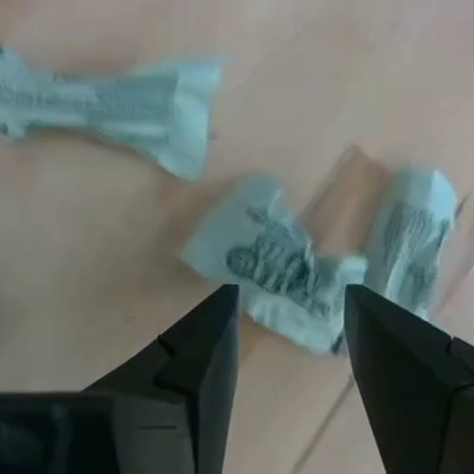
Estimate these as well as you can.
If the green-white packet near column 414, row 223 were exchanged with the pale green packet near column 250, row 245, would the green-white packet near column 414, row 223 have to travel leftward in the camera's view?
Yes
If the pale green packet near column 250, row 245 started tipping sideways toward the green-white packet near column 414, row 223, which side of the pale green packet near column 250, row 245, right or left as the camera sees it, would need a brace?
Right
